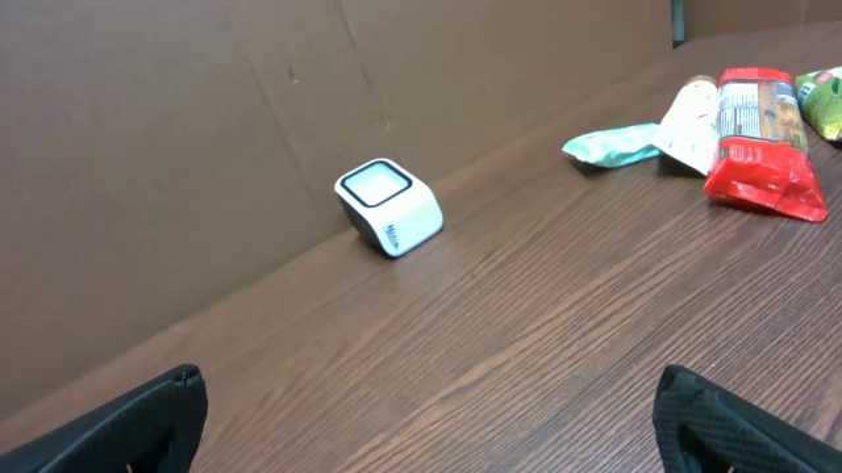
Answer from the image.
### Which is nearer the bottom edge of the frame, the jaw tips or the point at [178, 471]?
the point at [178, 471]

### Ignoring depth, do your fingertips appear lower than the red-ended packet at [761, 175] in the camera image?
yes

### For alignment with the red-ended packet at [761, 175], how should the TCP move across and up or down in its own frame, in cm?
right by 29.0, then down by 3.9

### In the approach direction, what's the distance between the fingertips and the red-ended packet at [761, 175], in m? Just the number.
0.280

